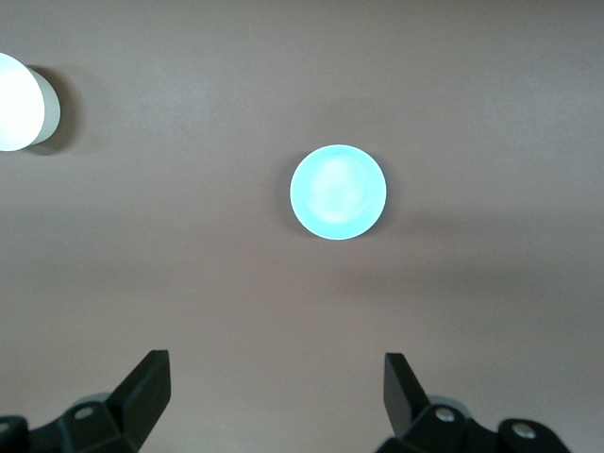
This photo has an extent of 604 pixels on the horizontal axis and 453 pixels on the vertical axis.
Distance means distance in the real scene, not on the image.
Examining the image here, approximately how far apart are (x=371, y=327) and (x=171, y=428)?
375 millimetres

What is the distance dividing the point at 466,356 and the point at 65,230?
0.62 metres

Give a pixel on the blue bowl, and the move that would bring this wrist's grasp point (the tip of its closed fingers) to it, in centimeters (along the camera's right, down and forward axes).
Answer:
[339, 192], offset (5.8, -10.8, 33.0)

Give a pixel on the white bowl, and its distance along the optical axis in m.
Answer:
[16,102], 0.470 m

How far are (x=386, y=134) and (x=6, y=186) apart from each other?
55.2 cm

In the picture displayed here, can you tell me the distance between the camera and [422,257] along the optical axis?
509 mm

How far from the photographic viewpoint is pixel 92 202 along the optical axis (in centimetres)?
52.7

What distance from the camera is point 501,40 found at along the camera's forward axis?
1.463ft

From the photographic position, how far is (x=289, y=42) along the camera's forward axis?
1.521 feet

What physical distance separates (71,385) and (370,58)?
677 millimetres

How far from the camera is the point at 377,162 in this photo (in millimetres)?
487

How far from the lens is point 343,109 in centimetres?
47.6

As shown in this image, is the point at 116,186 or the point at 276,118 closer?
the point at 276,118

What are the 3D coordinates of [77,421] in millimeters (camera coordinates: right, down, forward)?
(-63, 54, 101)

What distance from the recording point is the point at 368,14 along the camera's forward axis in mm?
450

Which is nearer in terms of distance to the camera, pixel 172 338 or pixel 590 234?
pixel 590 234

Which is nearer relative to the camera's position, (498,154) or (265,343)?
(498,154)

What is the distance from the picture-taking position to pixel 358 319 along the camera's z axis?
1.754 ft

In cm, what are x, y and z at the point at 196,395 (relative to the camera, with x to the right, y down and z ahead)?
(-17.3, 26.9, 58.2)
